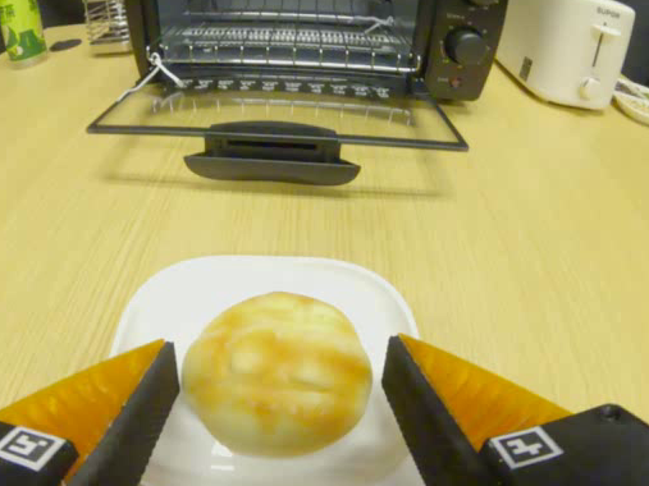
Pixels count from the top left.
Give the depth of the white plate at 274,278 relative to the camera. It's roughly 8.4 in from the lens.
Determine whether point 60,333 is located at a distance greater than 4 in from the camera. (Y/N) Y
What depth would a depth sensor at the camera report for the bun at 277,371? Depth: 5.7 in.
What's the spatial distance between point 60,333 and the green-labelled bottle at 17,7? It's about 19.9 in.
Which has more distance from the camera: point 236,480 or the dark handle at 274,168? Farther: the dark handle at 274,168
